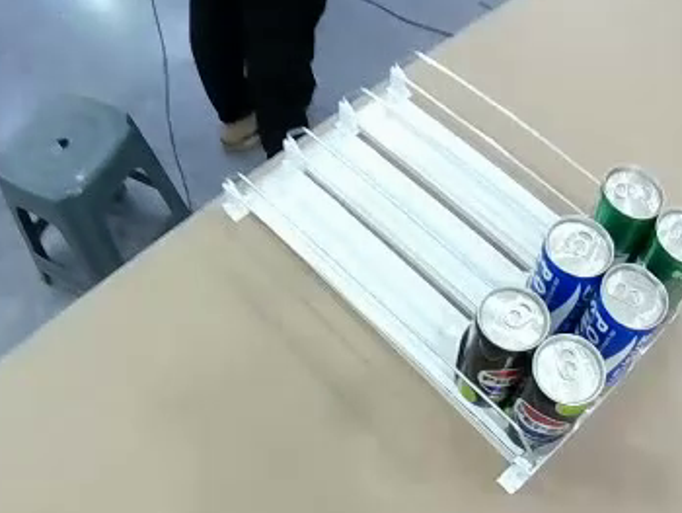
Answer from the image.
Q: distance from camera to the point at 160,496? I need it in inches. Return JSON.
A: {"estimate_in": 21.2}
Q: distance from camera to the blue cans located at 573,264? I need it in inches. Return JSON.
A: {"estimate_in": 19.0}
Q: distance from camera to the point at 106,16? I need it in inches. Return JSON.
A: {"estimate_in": 87.6}
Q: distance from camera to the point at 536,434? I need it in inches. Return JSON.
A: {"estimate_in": 19.7}
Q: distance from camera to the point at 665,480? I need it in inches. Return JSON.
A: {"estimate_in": 21.0}
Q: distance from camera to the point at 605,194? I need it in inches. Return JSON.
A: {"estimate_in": 20.3}
